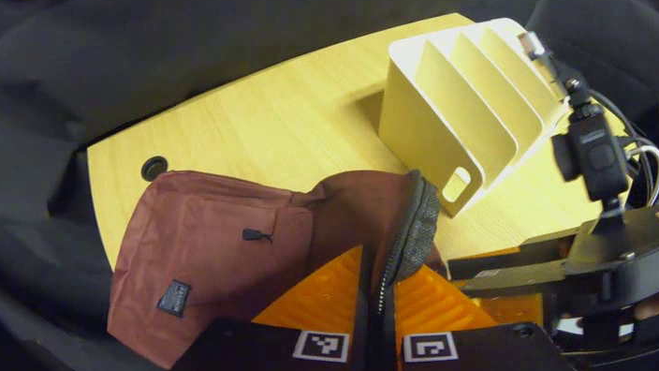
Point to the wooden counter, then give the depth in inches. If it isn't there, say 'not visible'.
(295, 119), 21.1 inches
